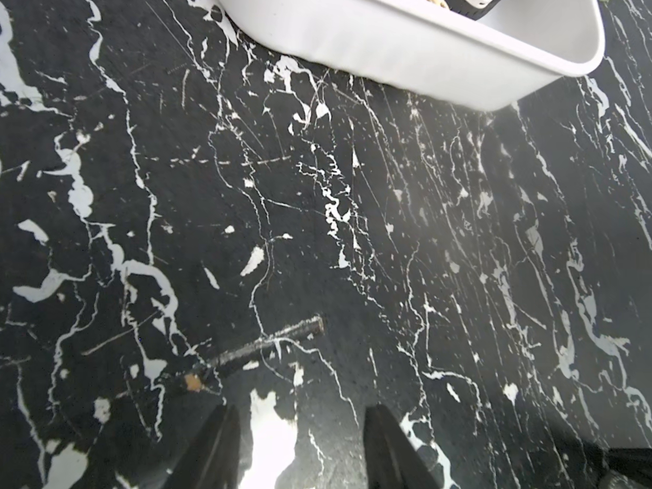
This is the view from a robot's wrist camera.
- Pixel (632, 152) is further than pixel (175, 316) by how much? (Unit: millimeters)
- Approx. 195 millimeters
- Is pixel (210, 426) more than 120 millimeters from where the picture was taken? True or false?
- False
- Which one is less deep in the scene, pixel (8, 181) or pixel (444, 389)?
- Pixel (8, 181)
- Which has the larger depth value, pixel (40, 152) or pixel (583, 426)?
- Pixel (583, 426)
